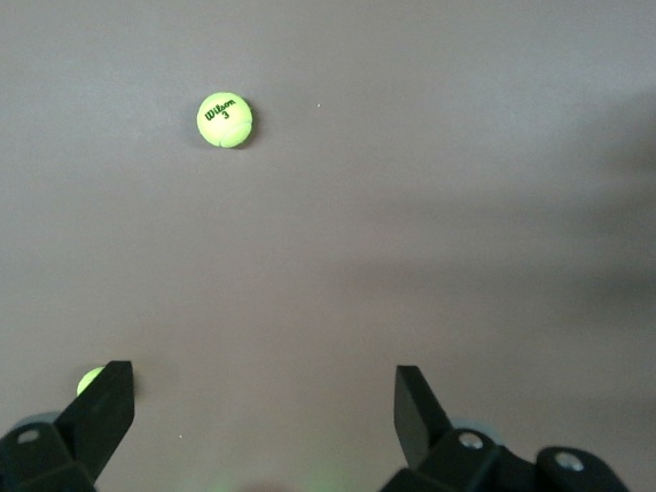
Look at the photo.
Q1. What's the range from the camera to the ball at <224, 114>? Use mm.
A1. 536 millimeters

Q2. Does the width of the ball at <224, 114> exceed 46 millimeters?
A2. yes

